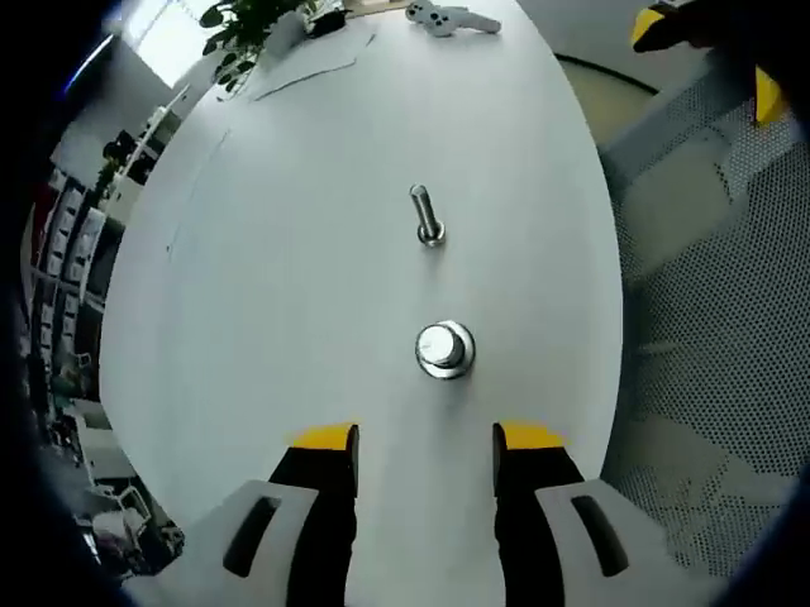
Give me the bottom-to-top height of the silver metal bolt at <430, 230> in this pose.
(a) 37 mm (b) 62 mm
(b) 62 mm
